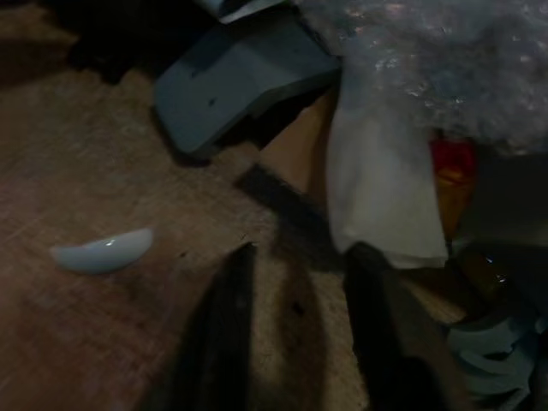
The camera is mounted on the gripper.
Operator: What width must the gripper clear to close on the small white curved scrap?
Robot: 13 millimetres
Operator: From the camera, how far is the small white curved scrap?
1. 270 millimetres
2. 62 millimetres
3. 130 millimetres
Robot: 3
